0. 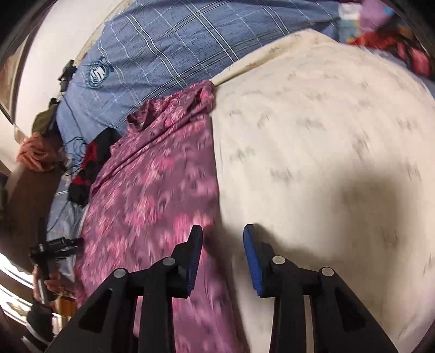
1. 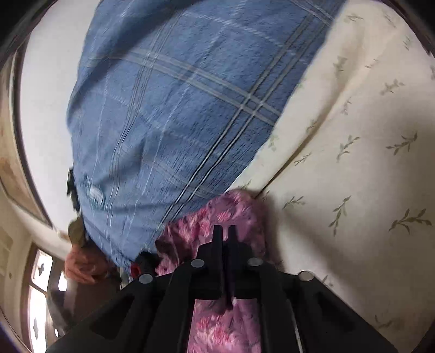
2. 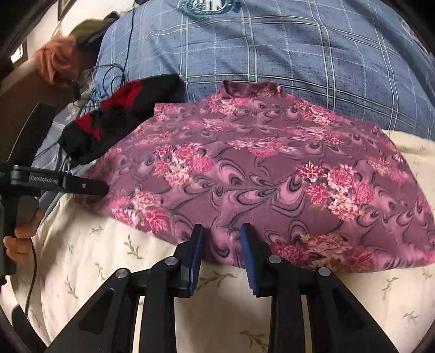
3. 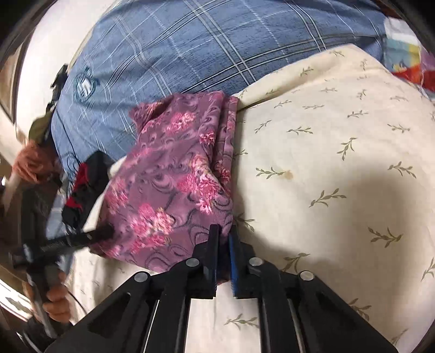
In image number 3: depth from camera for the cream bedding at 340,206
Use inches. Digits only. 3.6
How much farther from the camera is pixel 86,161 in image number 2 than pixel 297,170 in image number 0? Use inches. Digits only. 6.4
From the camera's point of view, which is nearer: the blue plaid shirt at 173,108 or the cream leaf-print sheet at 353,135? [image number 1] cream leaf-print sheet
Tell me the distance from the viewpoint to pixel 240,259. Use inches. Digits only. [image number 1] 3.2
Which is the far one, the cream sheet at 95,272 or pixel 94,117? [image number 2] pixel 94,117
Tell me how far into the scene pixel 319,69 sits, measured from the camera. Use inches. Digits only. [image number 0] 6.6
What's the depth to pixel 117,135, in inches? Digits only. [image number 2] 11.7
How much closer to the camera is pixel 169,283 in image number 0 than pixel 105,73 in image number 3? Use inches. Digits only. 8.0
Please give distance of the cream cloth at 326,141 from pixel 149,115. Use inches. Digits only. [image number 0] 17.0
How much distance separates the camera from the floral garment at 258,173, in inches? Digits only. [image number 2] 5.4
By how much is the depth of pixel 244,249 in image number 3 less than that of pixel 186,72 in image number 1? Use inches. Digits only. 2.5
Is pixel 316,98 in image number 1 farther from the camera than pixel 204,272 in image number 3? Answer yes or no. yes
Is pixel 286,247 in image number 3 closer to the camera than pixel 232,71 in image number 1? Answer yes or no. yes
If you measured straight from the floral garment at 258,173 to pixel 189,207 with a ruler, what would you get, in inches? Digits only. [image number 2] 2.5
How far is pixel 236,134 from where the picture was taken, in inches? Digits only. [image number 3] 8.0
